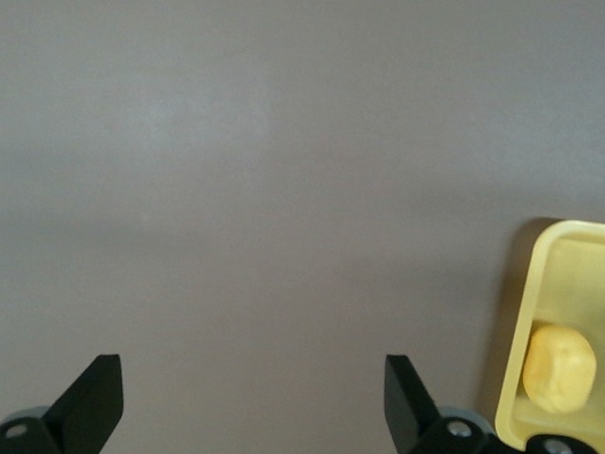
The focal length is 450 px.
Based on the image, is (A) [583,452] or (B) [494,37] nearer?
(A) [583,452]

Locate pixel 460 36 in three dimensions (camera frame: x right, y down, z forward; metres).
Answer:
(0.163, -0.197, 0.461)

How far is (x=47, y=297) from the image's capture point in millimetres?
560

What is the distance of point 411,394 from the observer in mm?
125

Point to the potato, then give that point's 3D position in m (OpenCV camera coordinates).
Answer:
(558, 368), at (0.259, 0.143, 0.466)

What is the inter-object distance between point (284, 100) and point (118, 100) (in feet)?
0.646

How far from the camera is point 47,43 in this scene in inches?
19.99

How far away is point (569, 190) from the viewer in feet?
1.555

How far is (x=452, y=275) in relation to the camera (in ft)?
1.647

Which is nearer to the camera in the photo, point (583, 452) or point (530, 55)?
point (583, 452)

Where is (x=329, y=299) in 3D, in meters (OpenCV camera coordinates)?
(0.030, 0.083, 0.520)

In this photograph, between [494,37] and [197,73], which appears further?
[197,73]

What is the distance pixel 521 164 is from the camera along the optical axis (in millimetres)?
474

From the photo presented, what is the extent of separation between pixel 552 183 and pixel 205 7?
0.419 m

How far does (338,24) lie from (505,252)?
304 mm

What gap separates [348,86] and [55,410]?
0.432 meters

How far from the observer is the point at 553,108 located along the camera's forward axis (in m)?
0.463

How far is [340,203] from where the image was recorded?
50.0cm
